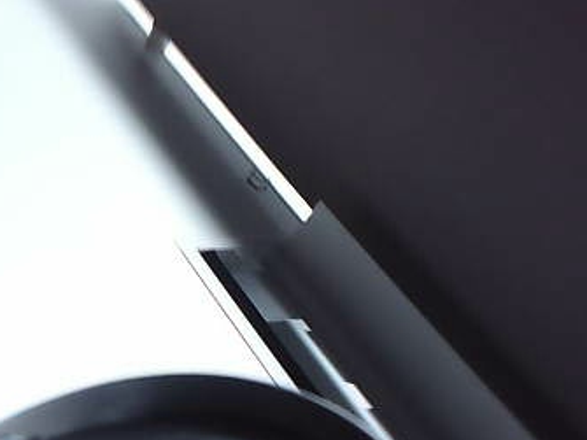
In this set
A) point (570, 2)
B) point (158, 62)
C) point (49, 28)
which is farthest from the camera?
point (158, 62)

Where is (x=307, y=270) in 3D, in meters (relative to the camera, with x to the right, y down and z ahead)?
(0.011, 0.040, 0.618)

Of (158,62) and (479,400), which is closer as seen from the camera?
(479,400)

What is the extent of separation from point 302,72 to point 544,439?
34.6 centimetres

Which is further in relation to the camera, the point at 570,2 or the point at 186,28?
the point at 186,28

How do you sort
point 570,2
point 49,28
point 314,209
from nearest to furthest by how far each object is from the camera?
point 570,2
point 314,209
point 49,28

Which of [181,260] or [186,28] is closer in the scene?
[181,260]

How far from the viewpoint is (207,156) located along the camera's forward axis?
2.314ft

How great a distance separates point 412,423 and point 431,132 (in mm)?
207

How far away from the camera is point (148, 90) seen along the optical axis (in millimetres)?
745

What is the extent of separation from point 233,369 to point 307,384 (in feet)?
0.179

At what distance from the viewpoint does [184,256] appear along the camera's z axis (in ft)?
1.843

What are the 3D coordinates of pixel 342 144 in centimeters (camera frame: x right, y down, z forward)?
(3.9, -6.0, 64.3)

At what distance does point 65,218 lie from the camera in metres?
0.526

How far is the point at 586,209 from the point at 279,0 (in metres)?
0.325

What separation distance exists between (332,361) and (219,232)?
0.452 feet

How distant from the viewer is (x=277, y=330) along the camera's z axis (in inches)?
21.61

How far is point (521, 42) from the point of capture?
53.9cm

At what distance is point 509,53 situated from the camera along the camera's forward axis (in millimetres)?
544

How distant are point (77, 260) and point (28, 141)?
0.411 ft

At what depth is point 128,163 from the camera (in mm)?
624

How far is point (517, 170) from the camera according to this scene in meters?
0.538

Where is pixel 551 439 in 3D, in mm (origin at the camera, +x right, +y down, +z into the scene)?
(167, 142, 516)
